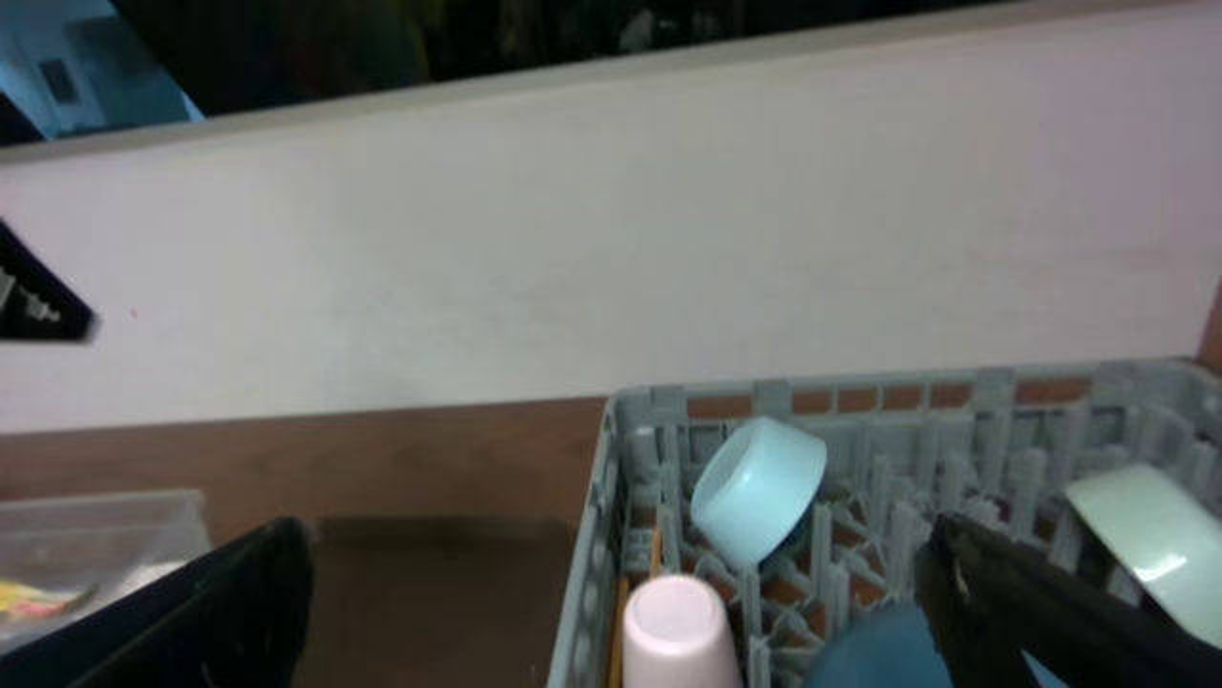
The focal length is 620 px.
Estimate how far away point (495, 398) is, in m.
0.788
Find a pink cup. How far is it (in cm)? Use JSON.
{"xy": [676, 627], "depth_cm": 33.3}
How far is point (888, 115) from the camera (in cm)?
61.3
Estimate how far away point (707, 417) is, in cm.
58.0
